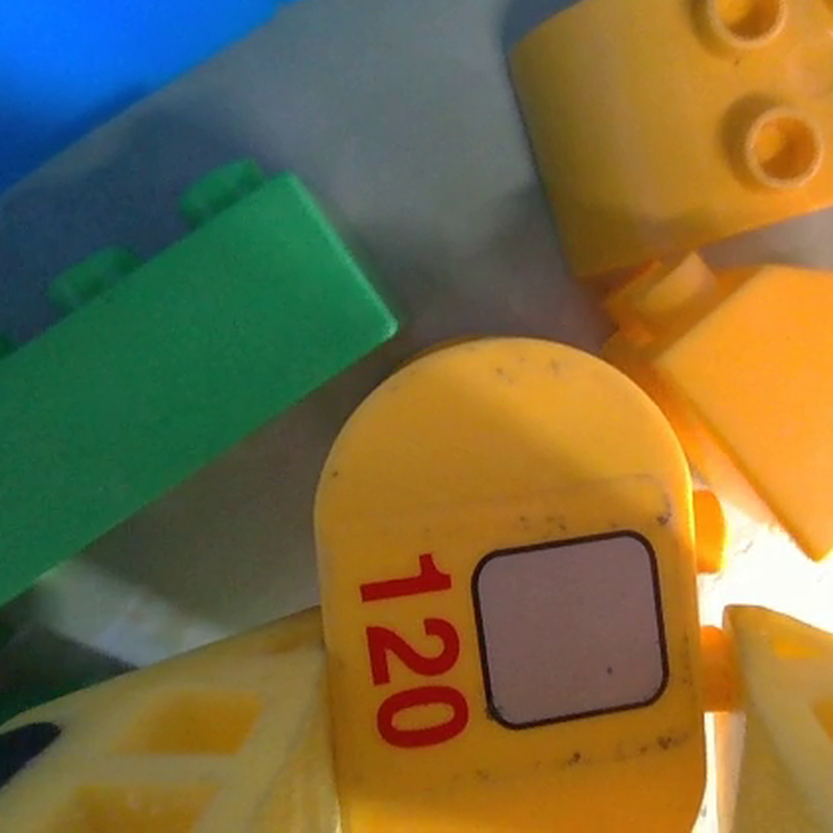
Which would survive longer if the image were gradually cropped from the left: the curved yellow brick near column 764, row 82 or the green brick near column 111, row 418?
the curved yellow brick
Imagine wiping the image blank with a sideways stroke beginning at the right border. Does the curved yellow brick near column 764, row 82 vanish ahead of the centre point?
yes
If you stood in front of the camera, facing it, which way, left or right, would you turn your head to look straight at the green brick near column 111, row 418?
right
